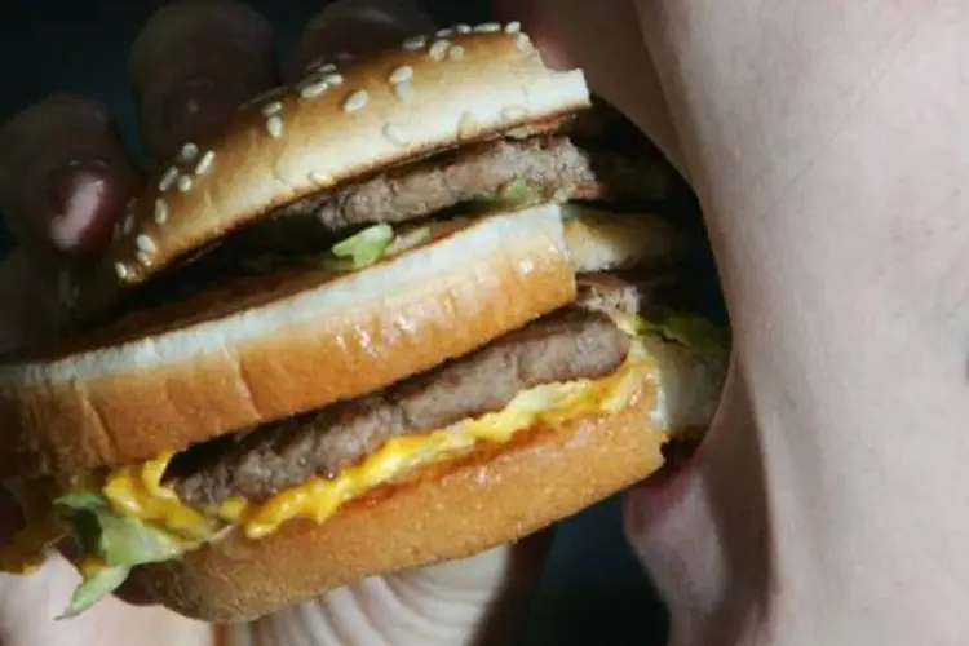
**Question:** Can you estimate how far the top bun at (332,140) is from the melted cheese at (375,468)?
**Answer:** They're about 5.0 cm apart.

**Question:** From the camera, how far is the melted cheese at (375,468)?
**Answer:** It's about 31.2 cm away.

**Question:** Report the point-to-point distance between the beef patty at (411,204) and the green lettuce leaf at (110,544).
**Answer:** That's roughly 7.1 cm.

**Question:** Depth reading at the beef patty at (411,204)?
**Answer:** Depth: 32.0 cm.

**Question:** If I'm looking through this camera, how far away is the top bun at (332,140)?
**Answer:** Depth: 31.1 cm.

